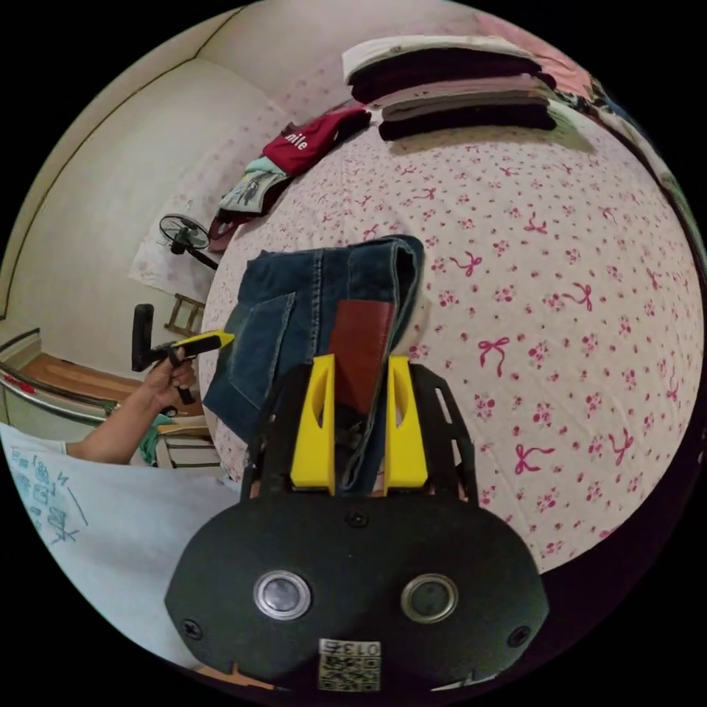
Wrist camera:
Question: Quick one: depth of pixel <286, 243>?
Answer: 389mm.

Question: Work out how far pixel <537, 353> is from the camera's viewpoint.
Answer: 130mm.

Question: Pixel <437, 185>: more than 100mm from the lens or not? Write 1 for yes and 0 for no.
Answer: 1

Question: camera to pixel <442, 208> distance pls
Answer: 203mm.

